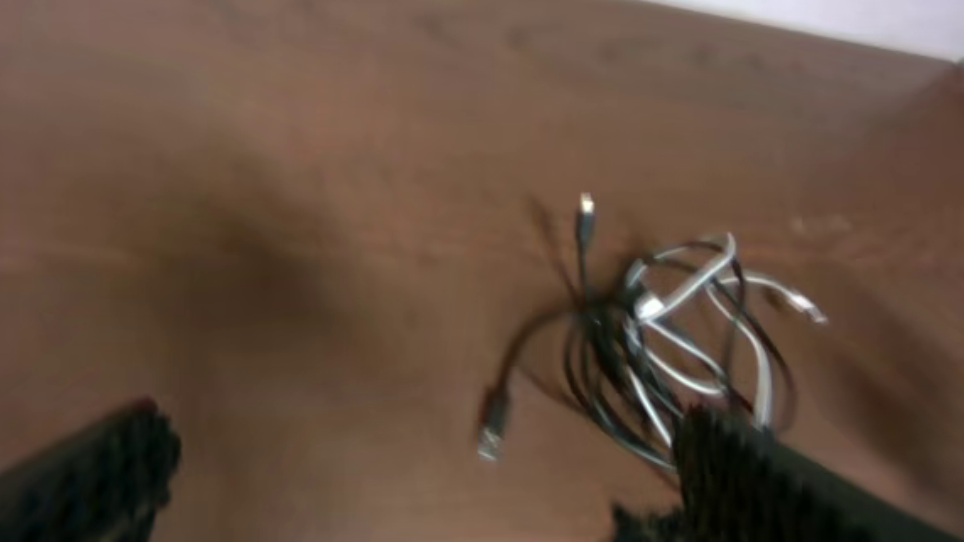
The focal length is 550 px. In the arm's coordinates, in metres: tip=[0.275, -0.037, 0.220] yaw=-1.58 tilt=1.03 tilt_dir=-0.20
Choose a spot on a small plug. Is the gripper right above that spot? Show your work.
Small plug: pixel (497, 406)
Going straight down, the gripper lands at: (289, 520)
Offset right in the image ≈ 0.118 m
Offset up in the image ≈ 0.068 m
Image right, in the arm's axes = (cos(yaw), sin(yaw)) = (cos(-1.58), sin(-1.58)) = (-0.009, -1.000)
Image up, in the arm's axes = (-sin(yaw), cos(yaw)) = (1.000, -0.009)
Move = offset right × image right + offset up × image up = 0.118 × (-0.009, -1.000) + 0.068 × (1.000, -0.009) = (0.067, -0.119) m
New position = tip + move = (0.275, -0.037) + (0.067, -0.119) = (0.342, -0.156) m
Length of the move = √(0.067² + (-0.119)²) = 0.137 m
Lined up (within 0.02 m)? 0.137 ≥ 0.02, so no
